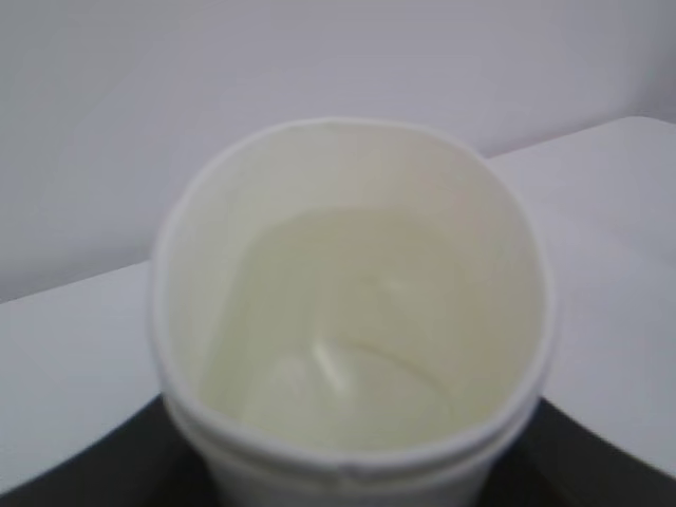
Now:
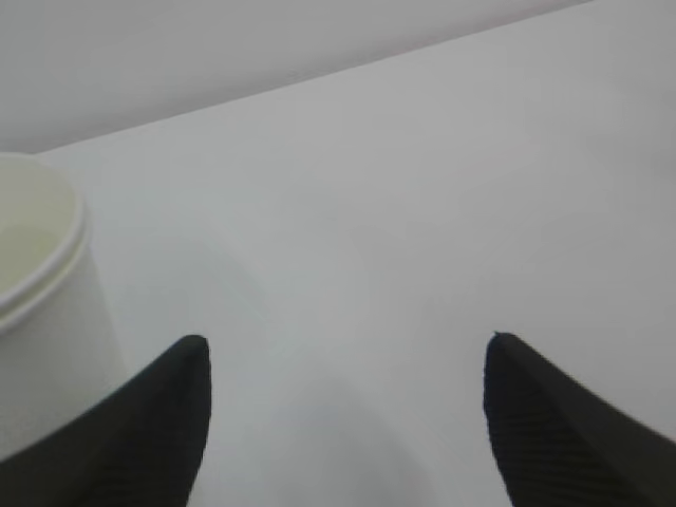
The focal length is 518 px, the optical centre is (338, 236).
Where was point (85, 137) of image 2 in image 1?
[74, 273]
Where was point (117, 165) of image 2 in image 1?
[109, 316]
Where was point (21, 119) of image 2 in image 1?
[8, 258]
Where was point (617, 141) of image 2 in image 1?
[626, 309]
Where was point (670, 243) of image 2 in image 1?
out of view
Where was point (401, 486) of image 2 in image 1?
out of view
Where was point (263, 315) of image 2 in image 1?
out of view
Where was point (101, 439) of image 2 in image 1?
on the gripper
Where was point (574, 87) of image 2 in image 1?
[574, 238]
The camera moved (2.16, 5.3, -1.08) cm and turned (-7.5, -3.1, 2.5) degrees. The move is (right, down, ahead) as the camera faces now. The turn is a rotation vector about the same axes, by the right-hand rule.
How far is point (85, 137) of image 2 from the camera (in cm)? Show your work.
In image 1: (74, 273)
Lens distortion: small
Corrected for the turn = (74, 273) rotated by (7.5, 3.1, -2.5) degrees = (109, 216)
Shift in y = 216 − 137 = 79 px
Pixels from centre = 216 − 236 = -20 px
Depth = (focal length × move down − pixels from centre × move ahead) ÷ shift = (518 × 5.3 − (-20) × (-1.08)) ÷ 79 = (2745.4 − 21.6) ÷ 79 = 2723.8 ÷ 79 = 34.5 cm
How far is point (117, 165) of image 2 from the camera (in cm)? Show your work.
In image 1: (109, 316)
Lens distortion: small
Corrected for the turn = (109, 316) rotated by (7.5, 3.1, -2.5) degrees = (146, 256)
Shift in y = 256 − 165 = 91 px
Pixels from centre = 256 − 236 = 20 px
Depth = (focal length × move down − pixels from centre × move ahead) ÷ shift = (518 × 5.3 − 20 × (-1.08)) ÷ 91 = (2745.4 − (-21.6)) ÷ 91 = 2767 ÷ 91 = 30.4 cm
